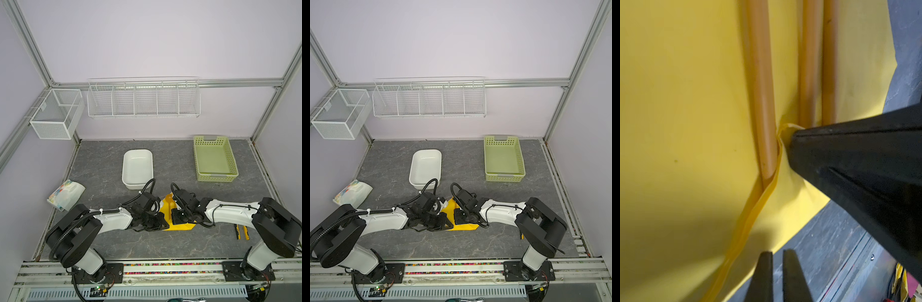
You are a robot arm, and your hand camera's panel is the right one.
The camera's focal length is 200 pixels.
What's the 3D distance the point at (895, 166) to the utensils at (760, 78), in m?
about 0.052 m

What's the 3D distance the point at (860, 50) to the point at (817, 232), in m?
about 0.122 m

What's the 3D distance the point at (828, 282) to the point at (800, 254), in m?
about 0.087 m

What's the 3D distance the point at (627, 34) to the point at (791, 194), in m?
about 0.090 m

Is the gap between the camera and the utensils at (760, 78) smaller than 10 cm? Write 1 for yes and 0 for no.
1

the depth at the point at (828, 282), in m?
about 0.202 m

